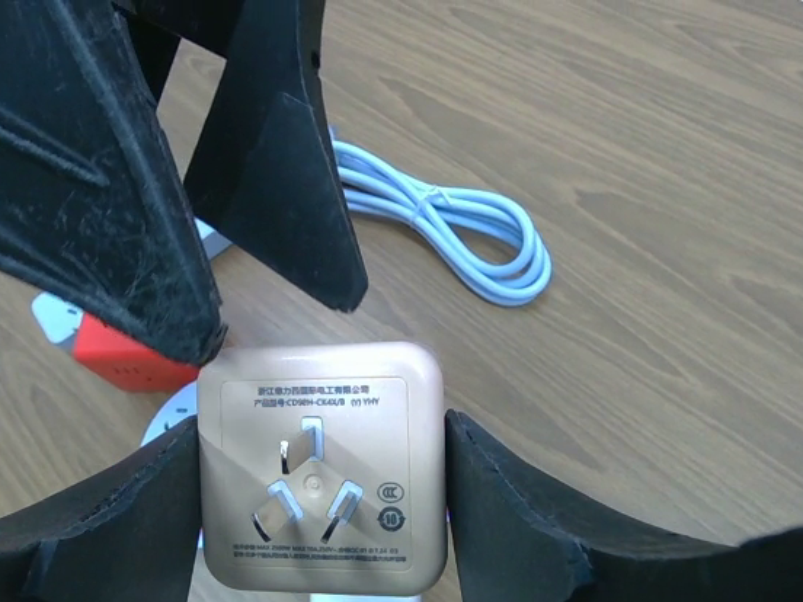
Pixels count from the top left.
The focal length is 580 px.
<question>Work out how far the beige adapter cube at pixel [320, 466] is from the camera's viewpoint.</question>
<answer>Roughly 12.7 cm.</answer>
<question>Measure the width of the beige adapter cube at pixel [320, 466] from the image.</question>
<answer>The beige adapter cube at pixel [320, 466]: about 5.5 cm.</answer>
